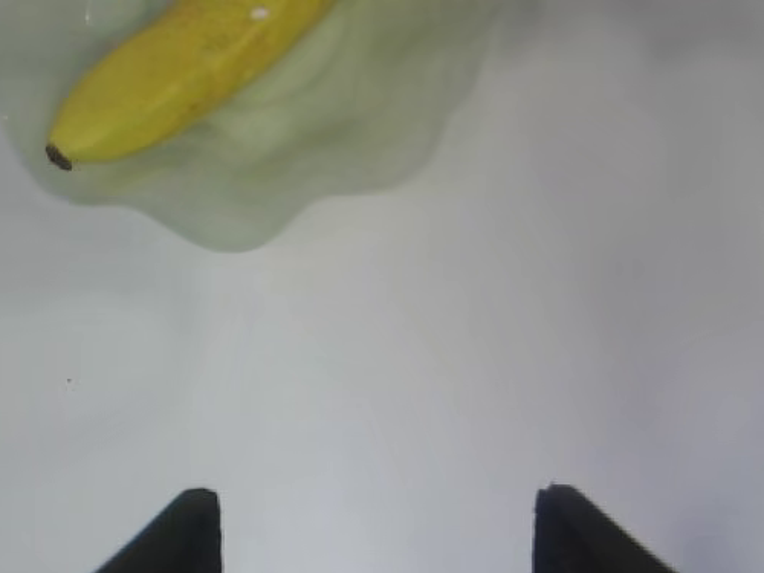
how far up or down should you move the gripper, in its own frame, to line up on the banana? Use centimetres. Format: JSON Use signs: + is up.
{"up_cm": 6.9}
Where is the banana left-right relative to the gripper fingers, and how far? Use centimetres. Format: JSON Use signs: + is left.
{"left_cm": 7.0}
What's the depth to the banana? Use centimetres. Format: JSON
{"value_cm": 28.8}
